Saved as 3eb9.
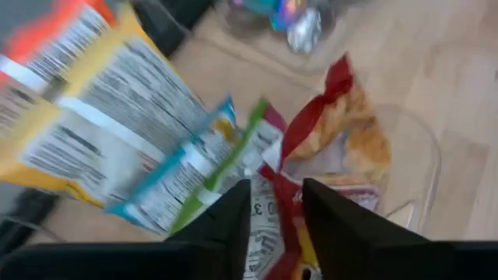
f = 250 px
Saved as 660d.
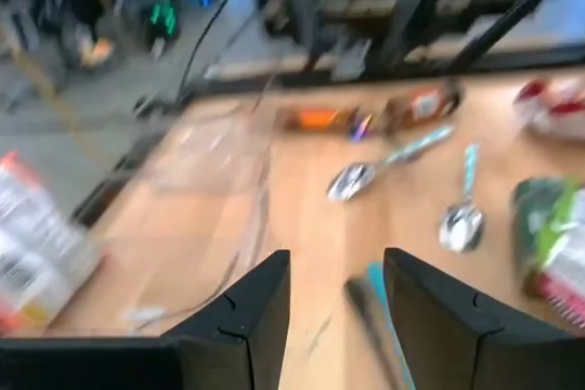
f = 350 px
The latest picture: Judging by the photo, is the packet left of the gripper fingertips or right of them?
Left
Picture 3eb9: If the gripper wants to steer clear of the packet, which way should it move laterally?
Right
